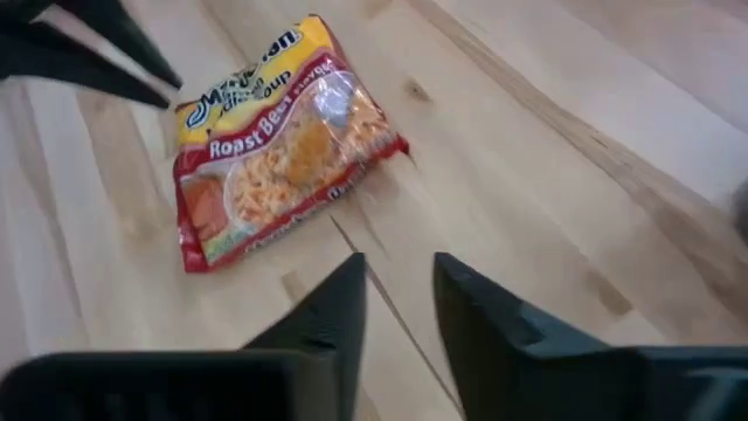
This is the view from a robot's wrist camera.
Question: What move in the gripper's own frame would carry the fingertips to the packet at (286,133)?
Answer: Left by 5.7cm, up by 2.1cm and forward by 11.6cm.

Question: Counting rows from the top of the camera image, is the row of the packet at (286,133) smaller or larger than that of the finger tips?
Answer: Smaller.

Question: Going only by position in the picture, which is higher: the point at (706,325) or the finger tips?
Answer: The finger tips.

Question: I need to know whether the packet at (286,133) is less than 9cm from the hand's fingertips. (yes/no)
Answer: No.

